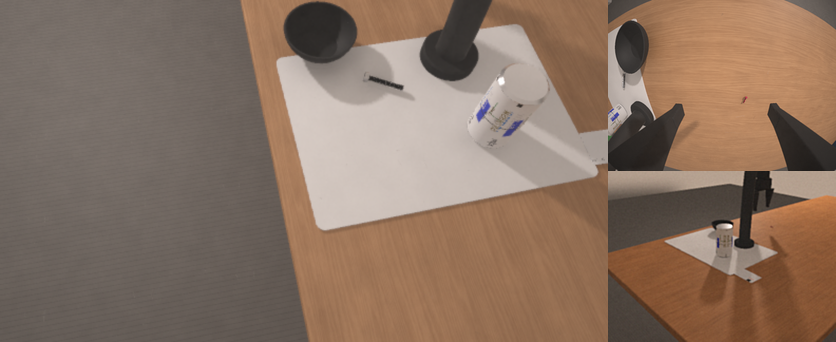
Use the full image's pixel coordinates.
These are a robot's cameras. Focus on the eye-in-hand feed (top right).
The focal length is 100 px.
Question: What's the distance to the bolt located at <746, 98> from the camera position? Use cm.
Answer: 21.5 cm

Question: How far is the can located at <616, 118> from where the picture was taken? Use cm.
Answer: 20.0 cm

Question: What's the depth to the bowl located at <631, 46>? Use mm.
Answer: 165 mm

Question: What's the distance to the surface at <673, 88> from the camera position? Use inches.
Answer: 8.5 in

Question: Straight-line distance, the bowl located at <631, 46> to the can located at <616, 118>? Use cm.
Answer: 25.5 cm

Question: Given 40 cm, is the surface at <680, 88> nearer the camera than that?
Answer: yes

